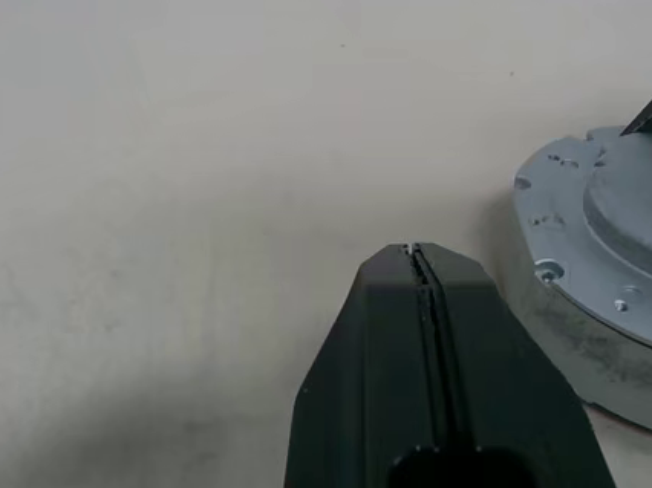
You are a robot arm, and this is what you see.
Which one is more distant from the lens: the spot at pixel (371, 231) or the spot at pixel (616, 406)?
the spot at pixel (371, 231)

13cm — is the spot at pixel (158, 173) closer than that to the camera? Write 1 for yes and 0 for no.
0

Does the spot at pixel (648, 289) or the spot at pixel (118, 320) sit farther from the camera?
the spot at pixel (118, 320)

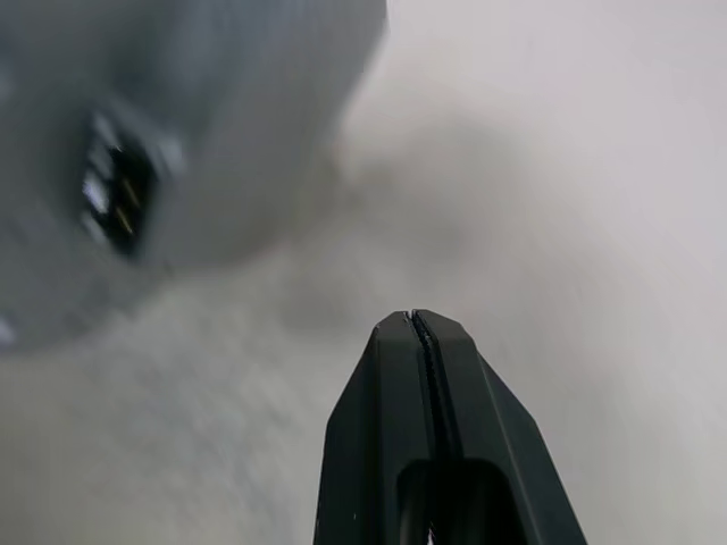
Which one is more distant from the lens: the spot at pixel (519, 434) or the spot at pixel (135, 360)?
the spot at pixel (135, 360)

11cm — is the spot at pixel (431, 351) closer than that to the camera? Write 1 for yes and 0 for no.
1

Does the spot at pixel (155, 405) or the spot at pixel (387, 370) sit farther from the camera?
the spot at pixel (155, 405)

